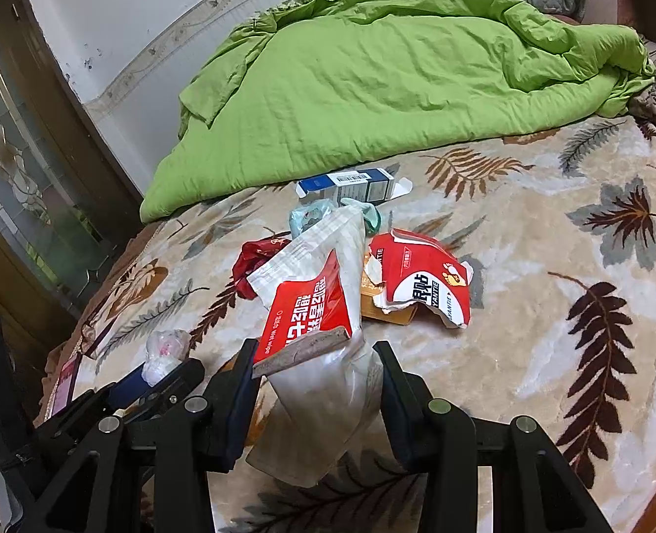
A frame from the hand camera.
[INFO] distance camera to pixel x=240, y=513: 6.0 inches
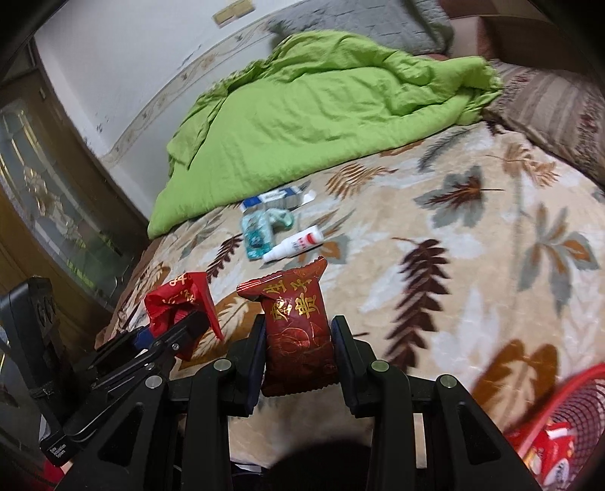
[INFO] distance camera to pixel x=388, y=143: 18.0 inches
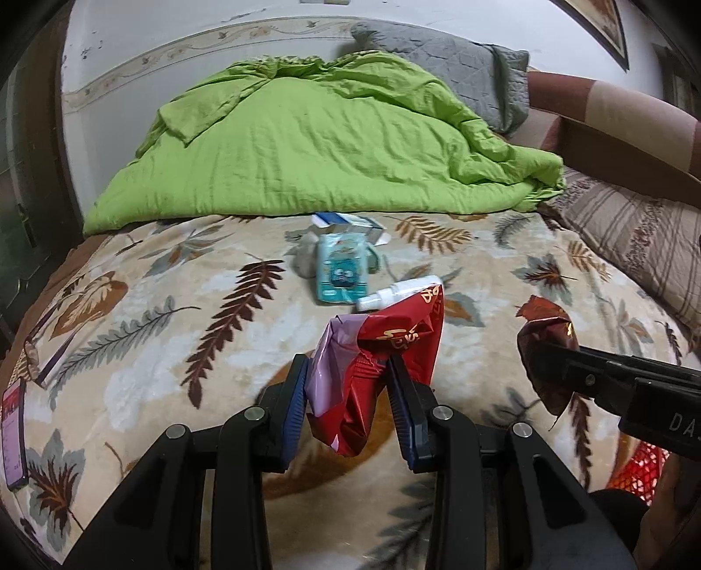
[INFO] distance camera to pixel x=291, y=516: 4.9 inches
